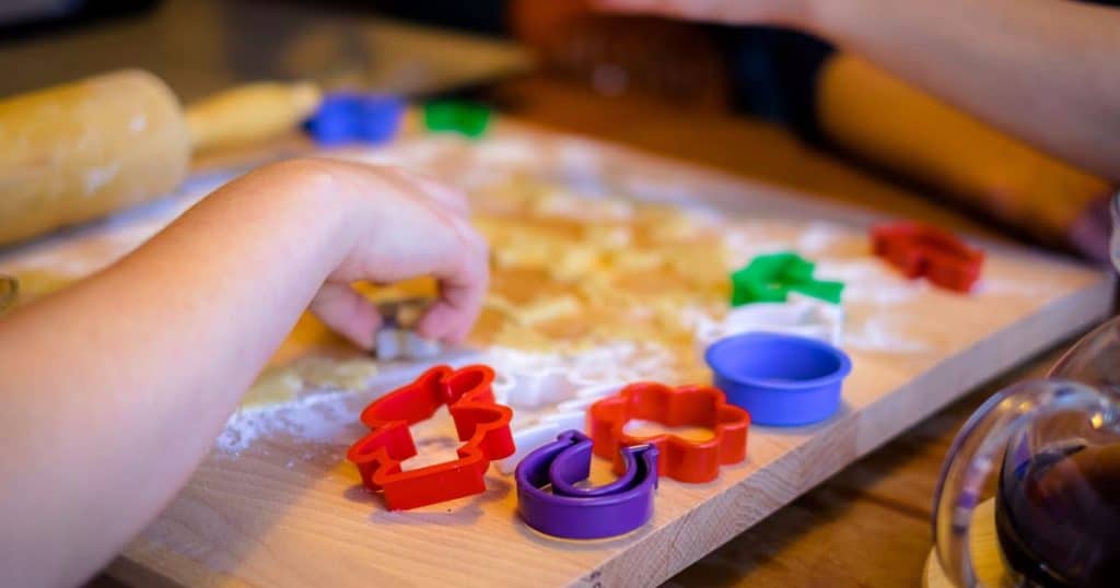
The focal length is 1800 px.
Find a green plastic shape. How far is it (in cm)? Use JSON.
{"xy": [781, 280], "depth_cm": 92.4}
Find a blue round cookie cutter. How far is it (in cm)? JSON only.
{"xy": [780, 376], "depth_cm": 82.4}
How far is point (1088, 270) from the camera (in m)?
0.961
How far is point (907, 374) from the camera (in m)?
0.831
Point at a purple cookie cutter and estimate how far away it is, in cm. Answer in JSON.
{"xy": [585, 501], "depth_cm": 69.7}
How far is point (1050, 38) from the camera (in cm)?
90.0
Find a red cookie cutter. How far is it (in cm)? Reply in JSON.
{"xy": [403, 446], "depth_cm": 76.2}
